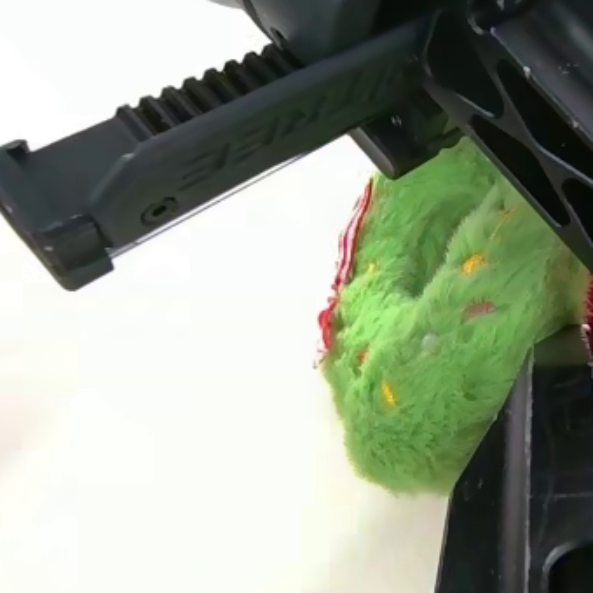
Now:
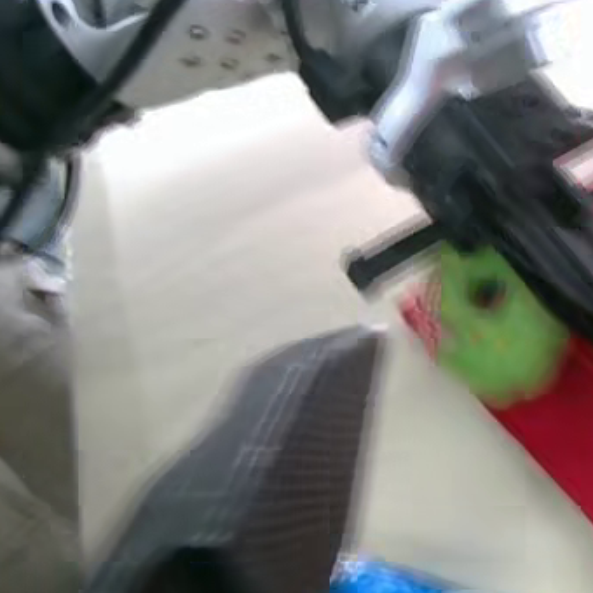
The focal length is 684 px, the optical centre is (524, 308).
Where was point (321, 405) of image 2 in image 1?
on the gripper
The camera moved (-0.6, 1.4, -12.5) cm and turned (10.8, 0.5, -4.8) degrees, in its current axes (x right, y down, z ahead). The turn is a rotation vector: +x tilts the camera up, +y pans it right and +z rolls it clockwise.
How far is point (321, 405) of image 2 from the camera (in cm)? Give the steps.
In image 1: it moves with the camera, so can't triangulate
Depth by eye: about 7.7 cm
